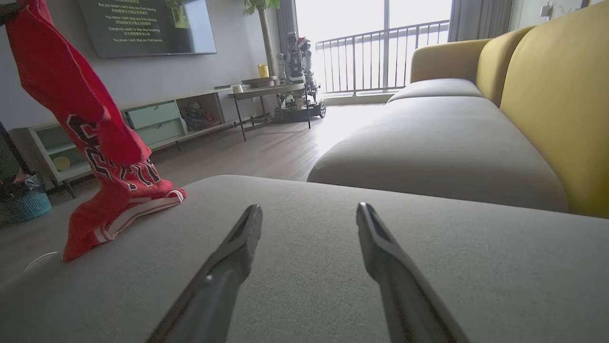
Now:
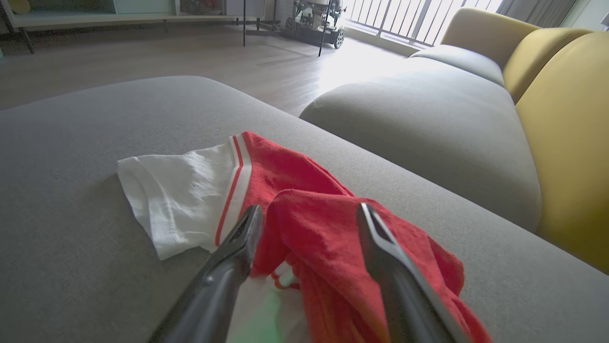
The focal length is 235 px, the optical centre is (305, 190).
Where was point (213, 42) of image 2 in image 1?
[219, 146]
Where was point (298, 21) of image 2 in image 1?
[283, 108]
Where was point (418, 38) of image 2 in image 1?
[390, 85]
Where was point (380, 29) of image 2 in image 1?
[354, 90]
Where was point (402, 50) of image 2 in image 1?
[379, 99]
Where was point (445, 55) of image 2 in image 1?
[416, 90]
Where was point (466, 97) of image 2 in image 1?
[448, 118]
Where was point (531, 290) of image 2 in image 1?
[569, 262]
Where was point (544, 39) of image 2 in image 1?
[498, 46]
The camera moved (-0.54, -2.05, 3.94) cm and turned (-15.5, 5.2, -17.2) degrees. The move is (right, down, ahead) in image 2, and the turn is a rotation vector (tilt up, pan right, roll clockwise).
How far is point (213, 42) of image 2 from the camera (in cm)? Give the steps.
Same point in image 1: (219, 146)
Lens distortion: small
Without the rotation = (219, 146) rotated by (15.5, -5.2, 17.2) degrees = (213, 41)
Shift in y = 41 - 42 = -1 px, too small to triangulate
Depth ~ 200.2 cm
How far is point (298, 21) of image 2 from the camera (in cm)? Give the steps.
Same point in image 1: (283, 108)
Lens distortion: small
Without the rotation = (283, 108) rotated by (15.5, -5.2, 17.2) degrees = (296, 20)
Shift in x = 296 - 298 = -2 px, too small to triangulate
Depth ~ 262.9 cm
